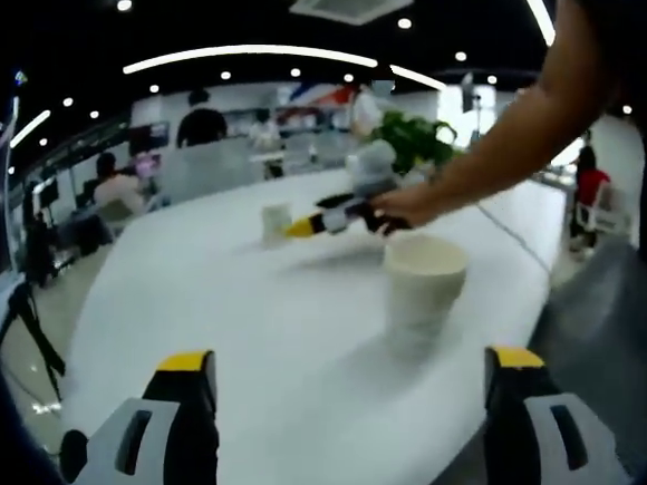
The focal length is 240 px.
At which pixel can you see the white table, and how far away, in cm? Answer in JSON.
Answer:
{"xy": [240, 311], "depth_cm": 29.5}

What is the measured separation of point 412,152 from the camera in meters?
0.742

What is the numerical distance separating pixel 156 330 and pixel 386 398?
302 millimetres

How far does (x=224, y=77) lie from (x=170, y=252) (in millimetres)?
5080

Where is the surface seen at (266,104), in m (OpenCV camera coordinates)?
(-1.342, -3.094, 4.581)

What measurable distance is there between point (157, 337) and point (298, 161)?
2884 mm

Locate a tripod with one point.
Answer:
(28, 322)

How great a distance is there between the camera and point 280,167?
2799 mm

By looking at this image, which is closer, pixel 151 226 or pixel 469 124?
pixel 151 226

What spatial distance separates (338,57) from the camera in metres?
3.323

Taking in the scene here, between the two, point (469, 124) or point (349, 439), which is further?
point (469, 124)

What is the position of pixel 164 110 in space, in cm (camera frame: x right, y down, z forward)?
(-338.4, -274.9, 356.5)

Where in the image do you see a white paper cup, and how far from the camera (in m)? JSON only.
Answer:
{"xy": [424, 283], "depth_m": 0.160}

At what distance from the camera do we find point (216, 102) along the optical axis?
407.0cm

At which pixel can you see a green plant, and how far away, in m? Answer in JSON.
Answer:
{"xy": [415, 143], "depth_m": 0.717}

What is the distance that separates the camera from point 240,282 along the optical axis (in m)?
0.358

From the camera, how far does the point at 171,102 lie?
3568 mm

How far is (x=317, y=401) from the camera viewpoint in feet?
0.575

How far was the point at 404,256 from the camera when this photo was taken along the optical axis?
0.185 metres

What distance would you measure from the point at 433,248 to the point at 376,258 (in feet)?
0.672

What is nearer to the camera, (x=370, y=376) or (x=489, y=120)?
(x=370, y=376)
